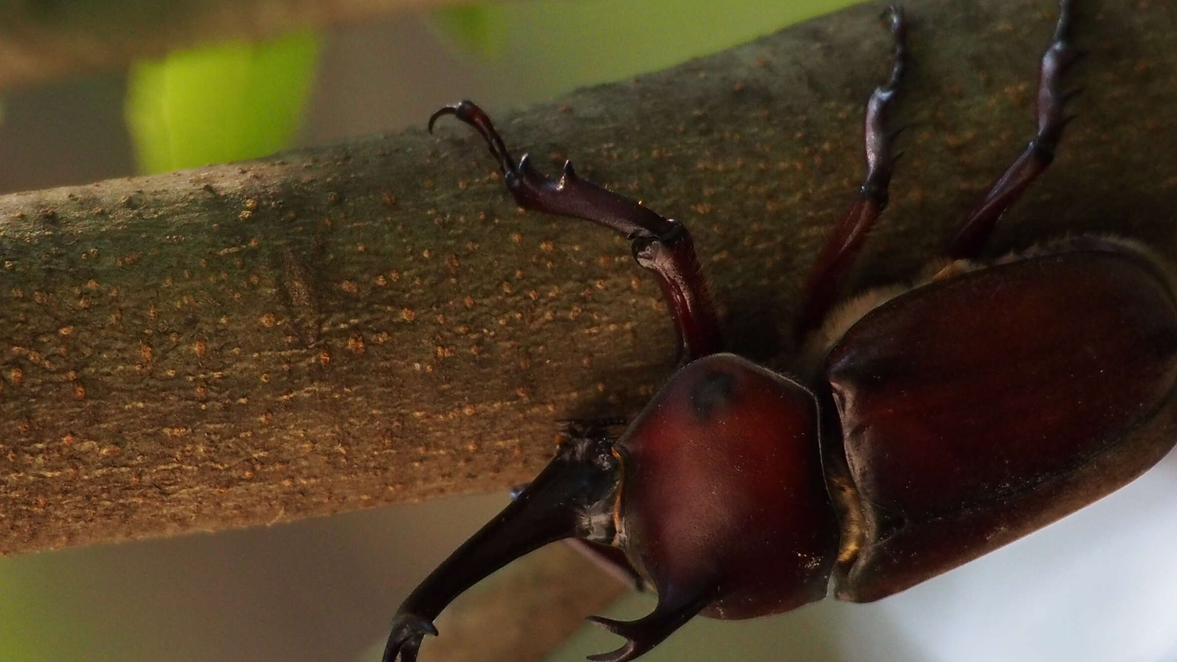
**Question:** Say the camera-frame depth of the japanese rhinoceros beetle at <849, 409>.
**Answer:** 15.5 centimeters

